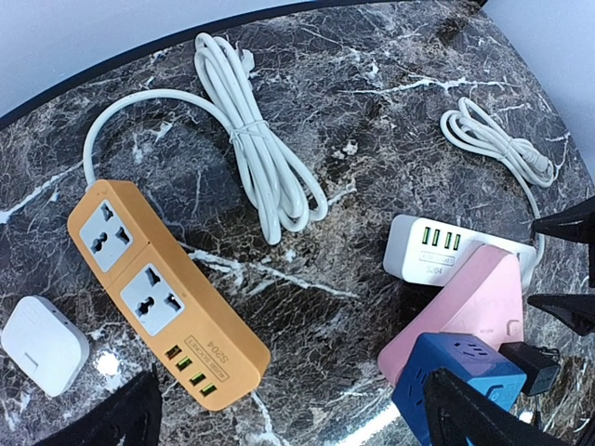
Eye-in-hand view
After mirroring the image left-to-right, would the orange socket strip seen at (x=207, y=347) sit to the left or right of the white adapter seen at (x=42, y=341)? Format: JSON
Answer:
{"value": "left"}
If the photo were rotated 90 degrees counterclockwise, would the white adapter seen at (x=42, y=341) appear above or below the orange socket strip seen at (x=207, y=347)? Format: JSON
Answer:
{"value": "below"}
